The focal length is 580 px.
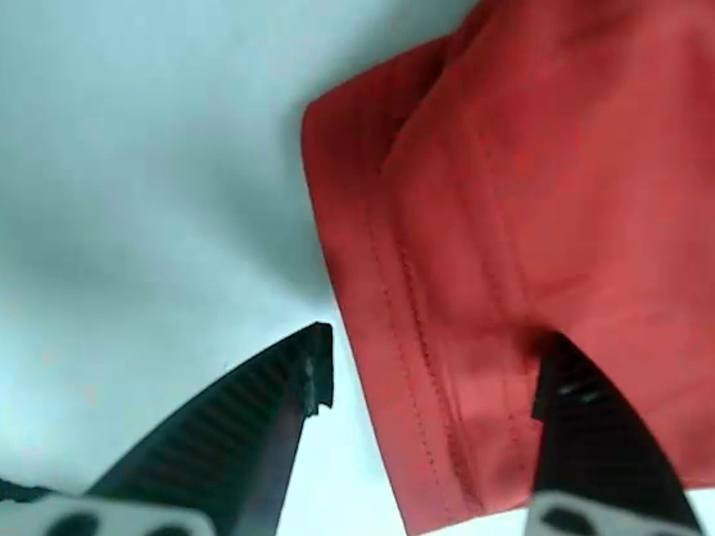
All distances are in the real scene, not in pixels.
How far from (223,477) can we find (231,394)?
0.020 meters

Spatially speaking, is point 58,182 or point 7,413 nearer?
point 58,182

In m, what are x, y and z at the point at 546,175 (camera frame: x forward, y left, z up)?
(0.112, -0.037, 0.018)

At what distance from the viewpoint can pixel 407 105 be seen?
0.108 meters

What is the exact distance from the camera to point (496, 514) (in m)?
0.152

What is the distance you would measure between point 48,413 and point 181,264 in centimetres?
5.7

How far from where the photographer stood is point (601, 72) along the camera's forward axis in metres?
0.105

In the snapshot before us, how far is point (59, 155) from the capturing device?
0.114m

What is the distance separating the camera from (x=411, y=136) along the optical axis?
0.109 metres

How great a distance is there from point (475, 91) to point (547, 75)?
0.044 ft

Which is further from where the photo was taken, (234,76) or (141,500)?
(234,76)

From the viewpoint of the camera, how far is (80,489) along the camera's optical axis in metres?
0.155

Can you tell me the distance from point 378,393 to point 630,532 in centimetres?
6.9

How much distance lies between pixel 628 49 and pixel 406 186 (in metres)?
0.046

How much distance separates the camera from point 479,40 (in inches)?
4.00

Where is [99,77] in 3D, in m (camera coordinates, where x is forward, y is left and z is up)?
(0.107, 0.047, 0.035)

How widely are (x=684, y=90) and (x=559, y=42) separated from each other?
0.026m

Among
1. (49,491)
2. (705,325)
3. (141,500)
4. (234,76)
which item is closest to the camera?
(141,500)

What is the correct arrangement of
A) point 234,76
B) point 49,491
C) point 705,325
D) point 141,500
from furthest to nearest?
point 49,491, point 705,325, point 234,76, point 141,500

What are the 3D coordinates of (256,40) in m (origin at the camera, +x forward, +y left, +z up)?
(0.103, 0.018, 0.040)

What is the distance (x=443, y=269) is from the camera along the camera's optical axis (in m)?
0.120

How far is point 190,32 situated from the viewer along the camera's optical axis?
0.103 m

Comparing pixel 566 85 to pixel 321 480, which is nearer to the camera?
pixel 566 85
